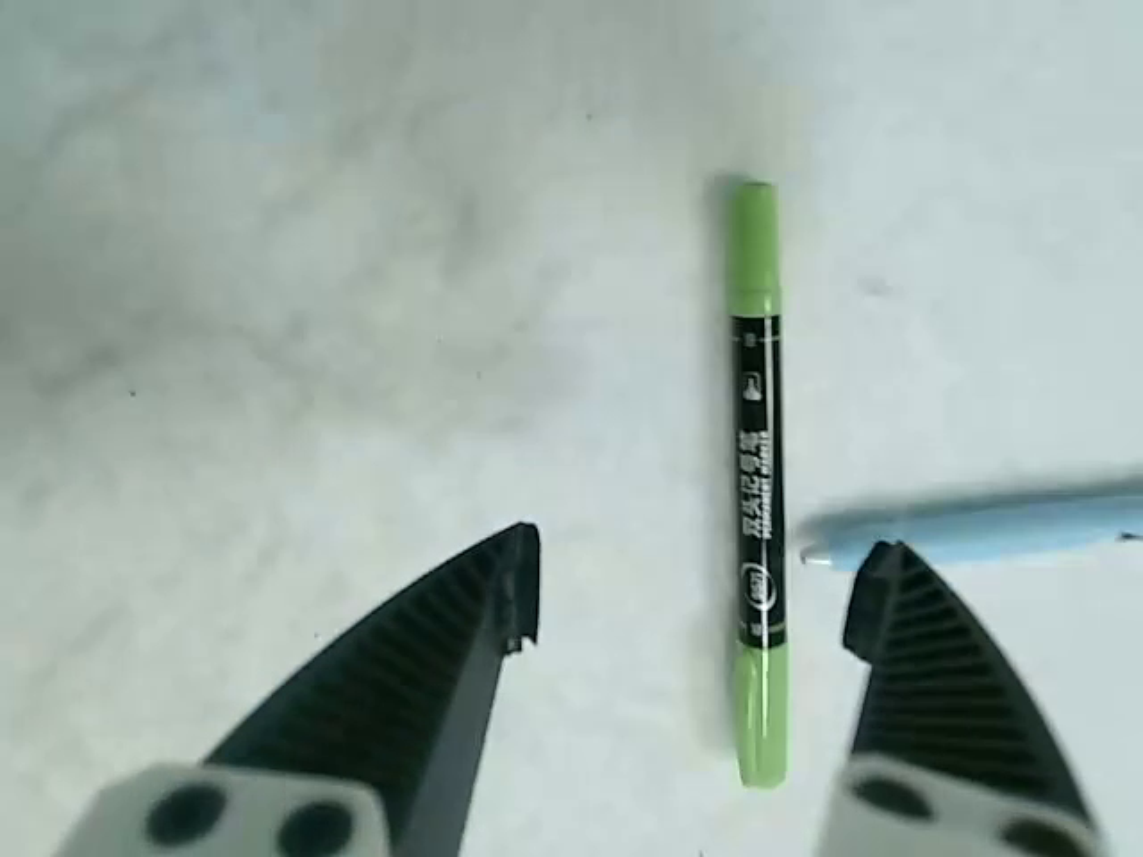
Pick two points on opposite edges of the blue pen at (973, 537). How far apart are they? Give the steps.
Physical span ≈ 1.3 cm
Opposite edges: (970, 508), (976, 559)
Span in the image = √((976 - 970)² + (559 - 508)²) = 51 px
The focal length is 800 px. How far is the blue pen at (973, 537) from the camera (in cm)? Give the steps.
Distance from the camera = focal length · physical span / span in the image = 800 · 1.3 / 51 = 20.4 cm
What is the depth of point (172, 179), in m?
0.149
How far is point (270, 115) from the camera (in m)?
0.150
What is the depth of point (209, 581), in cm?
17.2
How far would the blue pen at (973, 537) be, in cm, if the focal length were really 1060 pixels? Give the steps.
Distance from the camera = focal length · physical span / span in the image = 1060 · 1.3 / 51 = 27.0 cm
